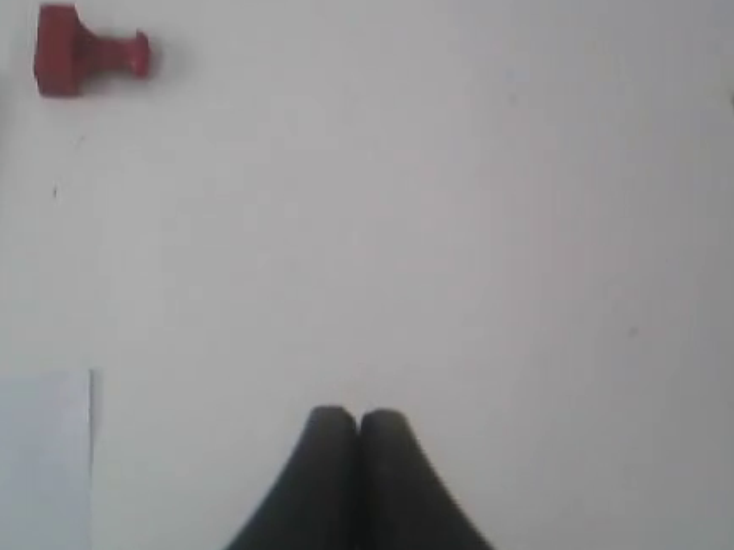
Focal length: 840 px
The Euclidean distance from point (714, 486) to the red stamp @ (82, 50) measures 14.7 inches.
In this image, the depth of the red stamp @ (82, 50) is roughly 17.5 inches.
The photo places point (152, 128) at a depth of 17.3 inches.
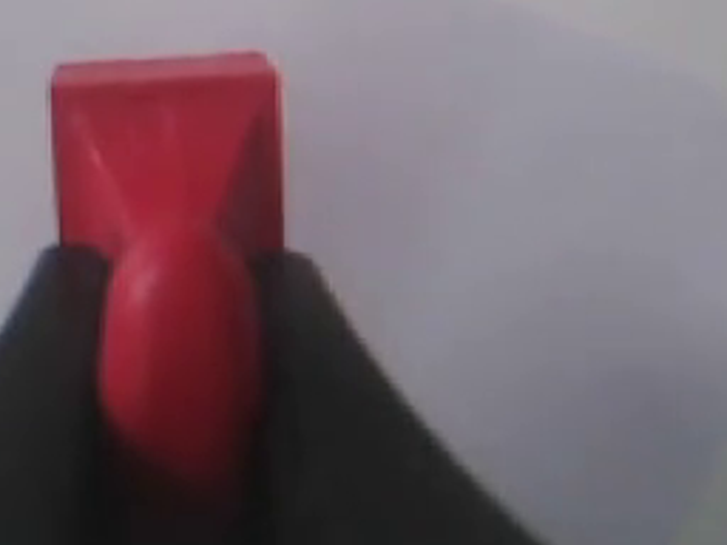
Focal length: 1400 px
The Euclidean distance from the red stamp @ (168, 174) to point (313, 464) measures 1.3 inches.
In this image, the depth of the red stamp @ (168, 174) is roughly 4.4 inches.
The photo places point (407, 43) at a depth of 7.4 inches.
